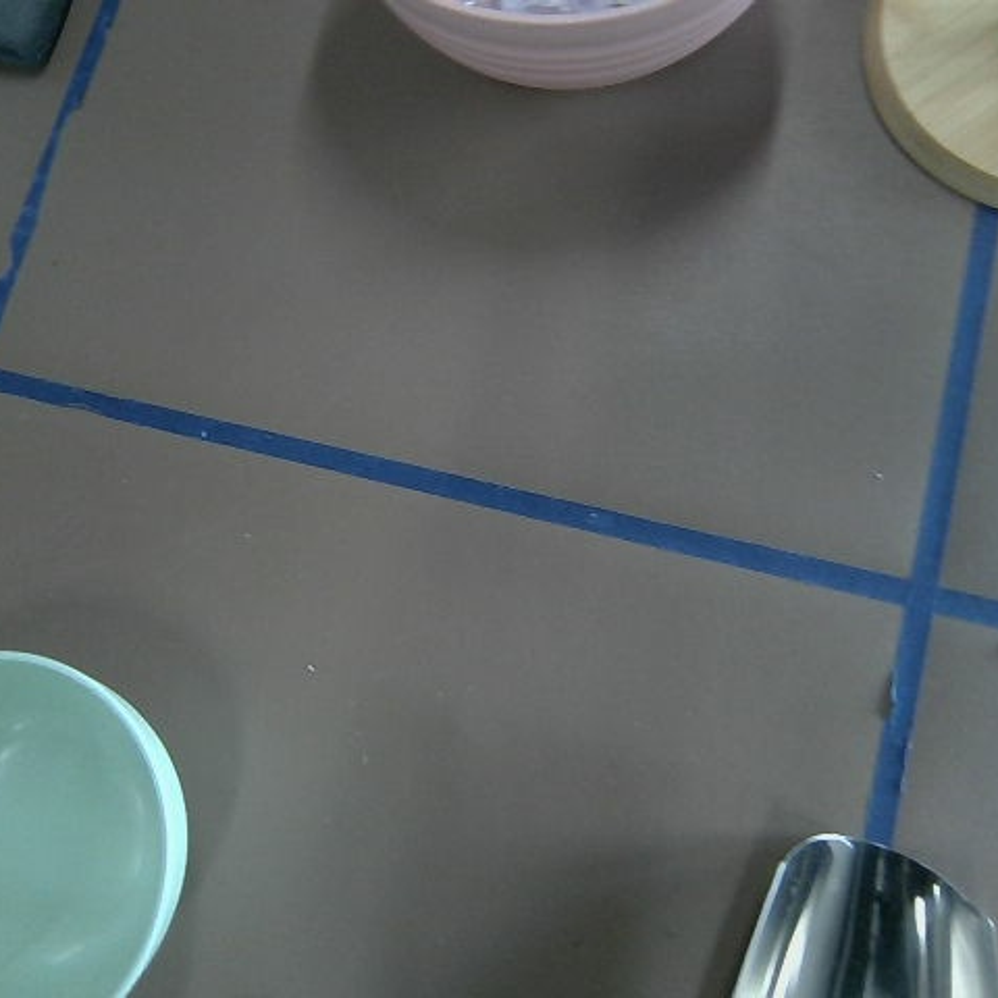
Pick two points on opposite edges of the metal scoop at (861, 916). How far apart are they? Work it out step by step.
True size ≈ 7.2 cm
Edges: (762, 916), (984, 916)
Size in the image = 984 - 762 = 222 px
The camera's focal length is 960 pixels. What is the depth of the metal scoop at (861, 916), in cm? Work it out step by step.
Depth = focal length × true size / size in the image = 960 × 7.2 / 222 = 31.1 cm
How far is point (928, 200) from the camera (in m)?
0.38
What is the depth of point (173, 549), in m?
0.38
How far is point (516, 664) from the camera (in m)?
0.36
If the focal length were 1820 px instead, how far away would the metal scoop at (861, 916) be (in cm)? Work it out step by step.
Depth = focal length × true size / size in the image = 1820 × 7.2 / 222 = 59.0 cm
